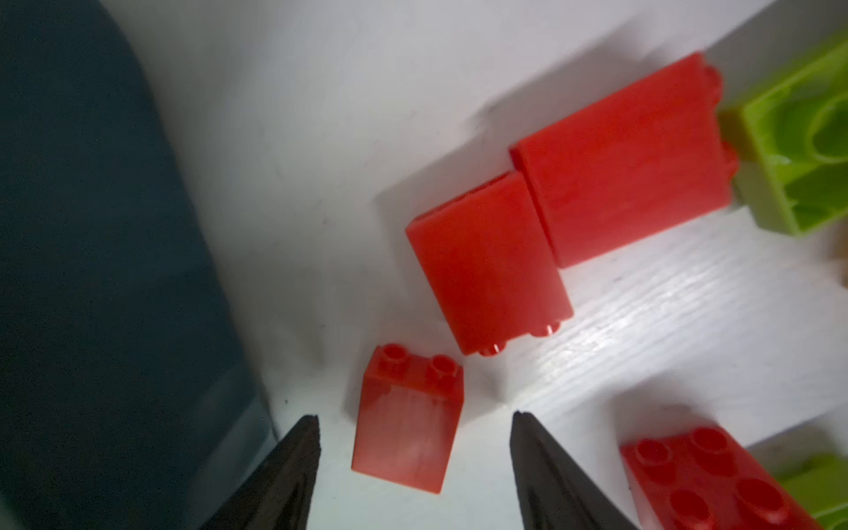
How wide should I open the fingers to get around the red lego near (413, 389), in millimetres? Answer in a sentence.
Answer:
The width of the red lego near (413, 389) is 31 mm.
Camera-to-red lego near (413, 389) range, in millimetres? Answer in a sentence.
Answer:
Measured from the camera, the red lego near (413, 389) is 89 mm away.
